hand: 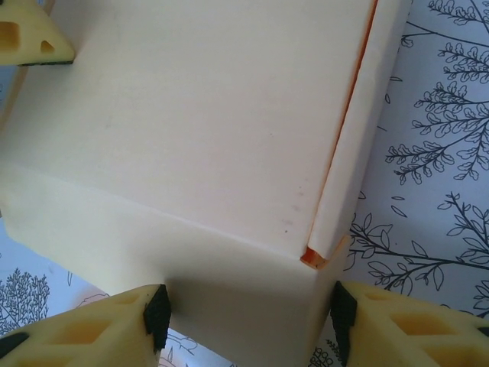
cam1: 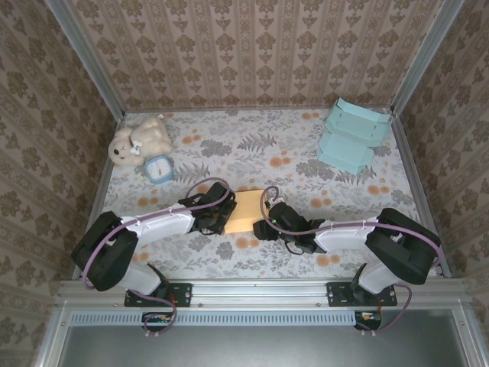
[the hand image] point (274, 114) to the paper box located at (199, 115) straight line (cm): 2.5
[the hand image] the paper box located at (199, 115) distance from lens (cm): 9.6
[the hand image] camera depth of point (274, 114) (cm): 8.6
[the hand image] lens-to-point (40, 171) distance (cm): 11.9
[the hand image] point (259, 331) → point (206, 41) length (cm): 9.5
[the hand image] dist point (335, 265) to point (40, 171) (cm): 11.7
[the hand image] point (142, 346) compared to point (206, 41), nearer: point (142, 346)
